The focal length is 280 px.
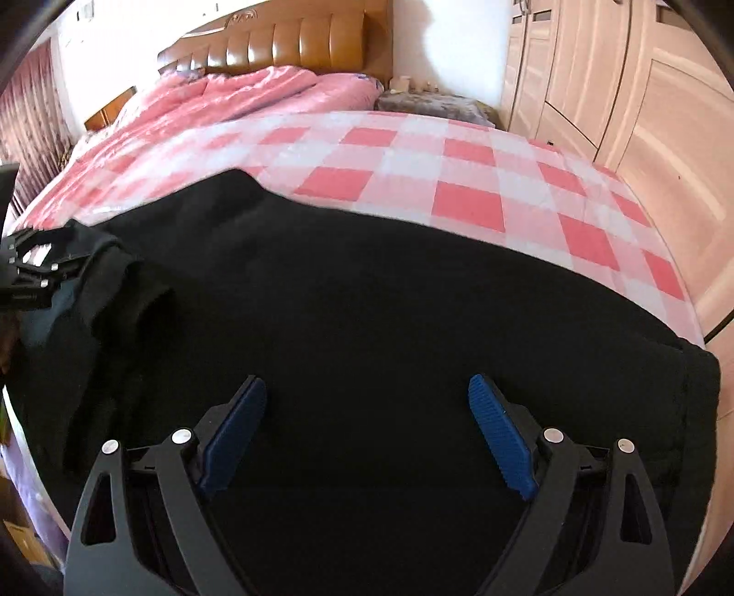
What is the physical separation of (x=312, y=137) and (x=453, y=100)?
130.5cm

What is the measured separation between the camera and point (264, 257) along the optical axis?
0.150 m

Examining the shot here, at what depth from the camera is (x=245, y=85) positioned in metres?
0.965

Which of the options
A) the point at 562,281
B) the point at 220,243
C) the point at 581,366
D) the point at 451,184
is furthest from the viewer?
the point at 451,184

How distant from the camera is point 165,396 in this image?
0.112 metres

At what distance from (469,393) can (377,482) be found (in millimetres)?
52

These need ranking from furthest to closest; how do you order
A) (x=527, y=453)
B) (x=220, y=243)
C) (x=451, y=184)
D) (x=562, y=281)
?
(x=451, y=184)
(x=220, y=243)
(x=562, y=281)
(x=527, y=453)

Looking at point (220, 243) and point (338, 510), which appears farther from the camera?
point (220, 243)

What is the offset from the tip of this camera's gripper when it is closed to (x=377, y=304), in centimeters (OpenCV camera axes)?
(0.3, -3.7, 0.6)

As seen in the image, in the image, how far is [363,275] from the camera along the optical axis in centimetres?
14.3

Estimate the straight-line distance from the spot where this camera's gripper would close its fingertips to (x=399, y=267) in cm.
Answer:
5.9

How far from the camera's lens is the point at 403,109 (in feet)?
3.558

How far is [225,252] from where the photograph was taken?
6.24 inches

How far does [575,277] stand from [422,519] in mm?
149

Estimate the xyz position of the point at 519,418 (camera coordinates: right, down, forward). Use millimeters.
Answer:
(48, 37, 77)

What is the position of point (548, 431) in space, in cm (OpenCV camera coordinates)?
(5.4, 3.8, 6.6)

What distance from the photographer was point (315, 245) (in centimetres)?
15.2

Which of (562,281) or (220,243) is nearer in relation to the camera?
(562,281)

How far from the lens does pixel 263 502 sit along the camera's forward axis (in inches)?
3.19

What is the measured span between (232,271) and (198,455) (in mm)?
114

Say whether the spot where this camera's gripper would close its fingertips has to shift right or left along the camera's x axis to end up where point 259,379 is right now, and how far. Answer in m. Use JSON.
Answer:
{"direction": "left", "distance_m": 0.046}

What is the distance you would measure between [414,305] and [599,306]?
111 millimetres

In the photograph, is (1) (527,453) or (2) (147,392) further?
(2) (147,392)

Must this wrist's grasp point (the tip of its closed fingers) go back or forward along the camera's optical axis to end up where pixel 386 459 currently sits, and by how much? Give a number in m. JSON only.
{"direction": "back", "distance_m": 0.032}

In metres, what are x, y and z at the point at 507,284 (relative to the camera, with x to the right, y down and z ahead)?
(0.071, -0.010, 0.134)

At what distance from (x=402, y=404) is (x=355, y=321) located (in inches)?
1.73

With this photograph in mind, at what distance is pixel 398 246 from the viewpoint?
0.150 m
